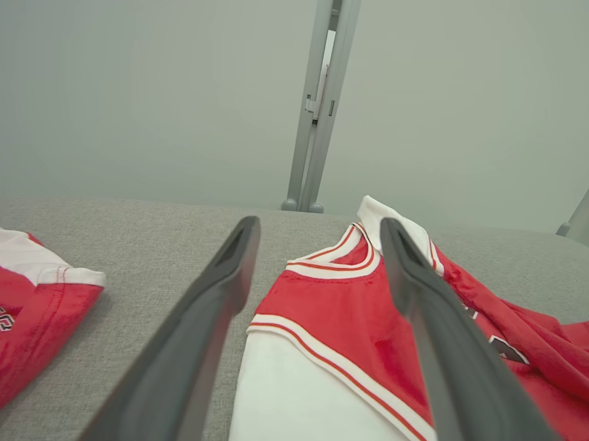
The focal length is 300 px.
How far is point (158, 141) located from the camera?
2.169 ft

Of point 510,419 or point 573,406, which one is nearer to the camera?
point 510,419

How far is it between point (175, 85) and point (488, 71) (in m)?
0.713

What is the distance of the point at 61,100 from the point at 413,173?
2.657 feet

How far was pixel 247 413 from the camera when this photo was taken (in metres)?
0.185

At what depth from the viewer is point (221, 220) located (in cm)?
38.9

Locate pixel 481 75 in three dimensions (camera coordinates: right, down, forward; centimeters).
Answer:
(44.5, -34.8, 67.2)

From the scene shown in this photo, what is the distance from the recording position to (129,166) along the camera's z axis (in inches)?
26.76

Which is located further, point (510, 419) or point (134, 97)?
point (134, 97)

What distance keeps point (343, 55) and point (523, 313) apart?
0.572 m

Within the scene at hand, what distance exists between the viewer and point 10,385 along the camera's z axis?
0.171 meters

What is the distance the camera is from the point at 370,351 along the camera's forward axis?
23.2 cm

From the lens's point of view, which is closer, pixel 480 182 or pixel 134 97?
pixel 134 97

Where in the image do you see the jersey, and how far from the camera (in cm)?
(348, 305), 27.2 cm

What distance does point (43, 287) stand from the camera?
209mm

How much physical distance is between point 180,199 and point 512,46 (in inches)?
34.13

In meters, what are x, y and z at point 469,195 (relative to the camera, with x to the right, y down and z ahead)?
(0.507, -0.072, 0.839)

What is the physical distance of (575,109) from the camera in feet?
2.458
